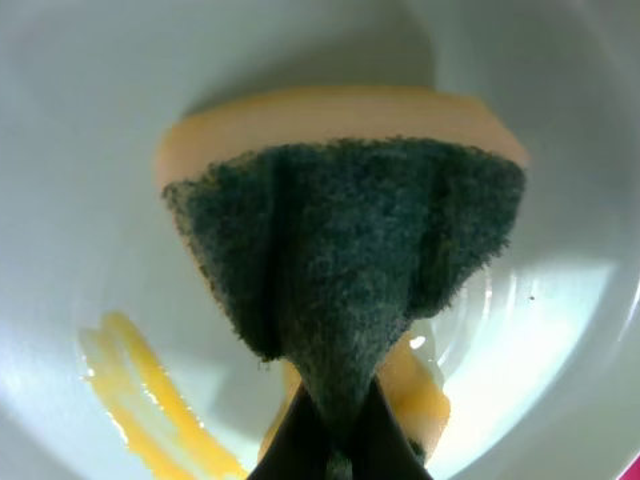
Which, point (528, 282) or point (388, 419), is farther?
point (528, 282)

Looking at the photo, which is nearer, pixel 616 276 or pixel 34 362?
pixel 34 362

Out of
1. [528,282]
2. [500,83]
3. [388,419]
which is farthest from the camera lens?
[528,282]

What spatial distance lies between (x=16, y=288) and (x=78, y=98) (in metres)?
0.040

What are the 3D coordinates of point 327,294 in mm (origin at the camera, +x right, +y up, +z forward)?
(1, -9, 72)

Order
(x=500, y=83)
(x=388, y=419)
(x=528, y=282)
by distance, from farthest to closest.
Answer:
(x=528, y=282)
(x=500, y=83)
(x=388, y=419)

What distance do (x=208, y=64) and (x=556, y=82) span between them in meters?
0.074

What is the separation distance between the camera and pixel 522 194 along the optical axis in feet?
0.329

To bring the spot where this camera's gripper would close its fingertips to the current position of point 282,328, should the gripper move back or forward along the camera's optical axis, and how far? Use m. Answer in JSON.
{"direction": "back", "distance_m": 0.019}

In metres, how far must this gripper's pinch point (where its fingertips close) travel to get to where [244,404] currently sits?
0.026

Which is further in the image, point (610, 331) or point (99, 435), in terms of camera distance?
point (610, 331)

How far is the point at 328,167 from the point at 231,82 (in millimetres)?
25

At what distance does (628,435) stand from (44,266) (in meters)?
0.174

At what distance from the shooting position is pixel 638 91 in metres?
0.096

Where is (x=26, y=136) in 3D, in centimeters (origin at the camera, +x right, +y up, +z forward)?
(-5.1, 1.8, 7.7)

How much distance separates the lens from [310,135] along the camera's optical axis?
7.7 centimetres

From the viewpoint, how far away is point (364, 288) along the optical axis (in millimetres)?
72

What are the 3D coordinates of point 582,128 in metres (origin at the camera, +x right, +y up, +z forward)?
(0.062, 0.026, 0.099)

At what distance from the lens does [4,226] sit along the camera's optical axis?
0.082m

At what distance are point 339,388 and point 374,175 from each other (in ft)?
0.118

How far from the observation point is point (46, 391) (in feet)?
0.315

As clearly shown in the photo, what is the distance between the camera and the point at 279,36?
77 mm

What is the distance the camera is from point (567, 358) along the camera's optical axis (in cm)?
12.5

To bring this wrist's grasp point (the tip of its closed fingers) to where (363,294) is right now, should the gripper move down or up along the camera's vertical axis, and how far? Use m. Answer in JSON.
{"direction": "up", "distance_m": 0.025}

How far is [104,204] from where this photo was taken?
0.085 metres

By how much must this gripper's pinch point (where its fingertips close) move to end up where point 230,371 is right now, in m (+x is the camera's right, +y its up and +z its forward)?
(-0.025, 0.003, 0.008)

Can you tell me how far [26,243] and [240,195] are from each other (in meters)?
0.044
